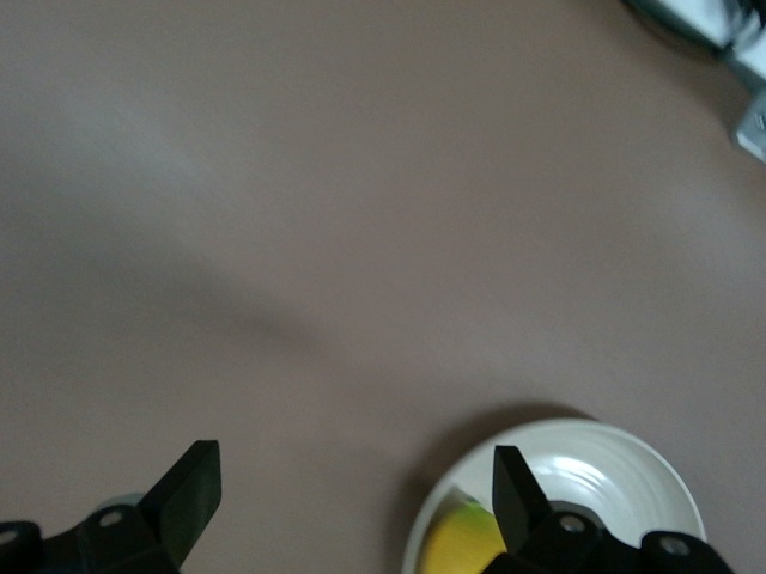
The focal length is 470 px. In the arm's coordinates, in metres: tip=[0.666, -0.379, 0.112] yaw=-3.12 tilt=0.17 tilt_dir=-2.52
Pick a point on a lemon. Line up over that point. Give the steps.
Lemon: at (461, 544)
Going straight down, the gripper lands at: (344, 407)
Error right in the image ≈ 0.060 m
Error up in the image ≈ -0.073 m
Image right, in the arm's axes = (cos(yaw), sin(yaw)) = (cos(-3.12), sin(-3.12)) = (-1.000, -0.022)
Image up, in the arm's axes = (-sin(yaw), cos(yaw)) = (0.022, -1.000)
Move = error right × image right + error up × image up = 0.060 × (-1.000, -0.022) + (-0.073) × (0.022, -1.000) = (-0.062, 0.072) m
New position = tip + move = (0.666, -0.379) + (-0.062, 0.072) = (0.604, -0.307) m
Distance to move = √((-0.062)² + 0.072²) = 0.095 m
Already lined up (within 0.02 m)? 0.095 ≥ 0.02, so no
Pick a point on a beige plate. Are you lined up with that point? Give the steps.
Beige plate: at (611, 472)
Going straight down, the gripper lands at: (344, 407)
Error right in the image ≈ 0.156 m
Error up in the image ≈ -0.046 m
Image right, in the arm's axes = (cos(yaw), sin(yaw)) = (cos(-3.12), sin(-3.12)) = (-1.000, -0.022)
Image up, in the arm's axes = (-sin(yaw), cos(yaw)) = (0.022, -1.000)
Move = error right × image right + error up × image up = 0.156 × (-1.000, -0.022) + (-0.046) × (0.022, -1.000) = (-0.157, 0.043) m
New position = tip + move = (0.666, -0.379) + (-0.157, 0.043) = (0.509, -0.336) m
Distance to move = √((-0.157)² + 0.043²) = 0.163 m
Lined up (within 0.02 m)? 0.163 ≥ 0.02, so no
